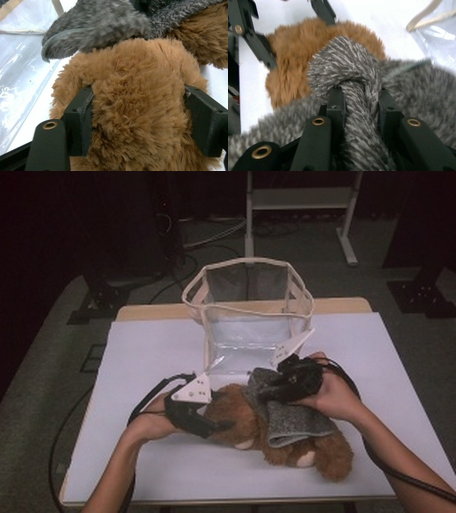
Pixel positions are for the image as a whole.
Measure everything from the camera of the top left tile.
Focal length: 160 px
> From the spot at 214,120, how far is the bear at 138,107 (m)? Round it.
Around 0.04 m, point to point.
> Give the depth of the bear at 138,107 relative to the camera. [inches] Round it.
Roughly 3 in from the viewpoint.
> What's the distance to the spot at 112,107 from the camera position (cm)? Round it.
The camera is 8 cm from the spot at 112,107.
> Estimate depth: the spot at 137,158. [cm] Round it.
Approximately 8 cm.
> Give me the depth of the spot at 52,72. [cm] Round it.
Estimated at 26 cm.
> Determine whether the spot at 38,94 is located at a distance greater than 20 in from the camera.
no
